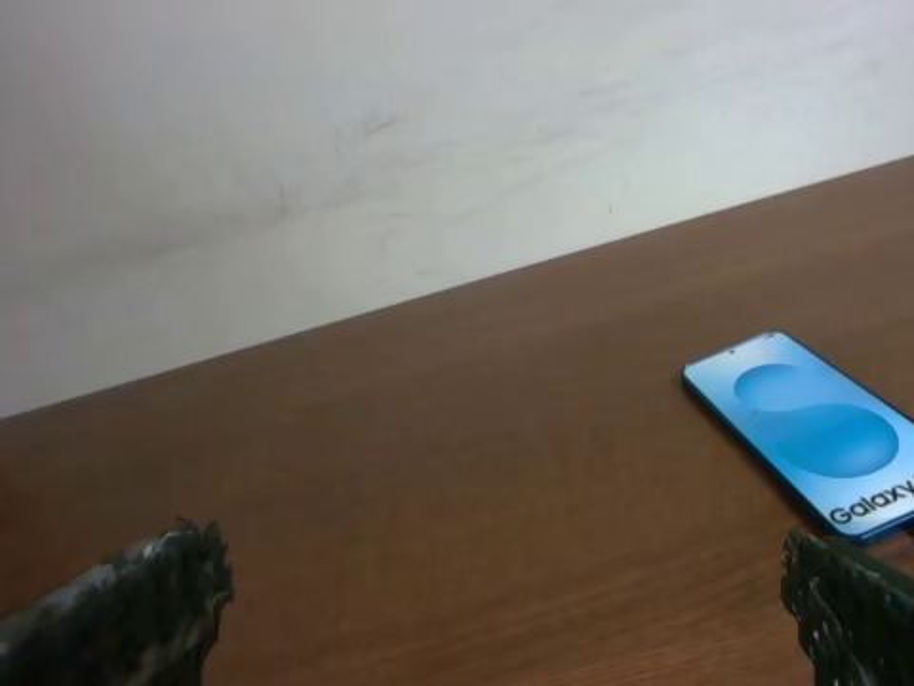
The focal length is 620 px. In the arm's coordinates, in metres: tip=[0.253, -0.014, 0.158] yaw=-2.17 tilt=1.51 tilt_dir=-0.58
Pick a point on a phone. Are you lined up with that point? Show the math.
Phone: pixel (871, 469)
Spot straight below the gripper: below the image
Offset right in the image ~ 0.129 m
Offset up in the image ~ 0.161 m
Image right, in the arm's axes = (cos(yaw), sin(yaw)) = (cos(-2.17), sin(-2.17)) = (-0.564, -0.826)
Image up, in the arm's axes = (-sin(yaw), cos(yaw)) = (0.826, -0.564)
Move = offset right * image right + offset up * image up = 0.129 * (-0.564, -0.826) + 0.161 * (0.826, -0.564) = (0.060, -0.197) m
Goal = tip + move = (0.253, -0.014) + (0.060, -0.197) = (0.313, -0.211) m
Length of the move = sqrt(0.060**2 + (-0.197)**2) = 0.206 m
Lined up (within 0.02 m)? 0.206 >= 0.02, so no
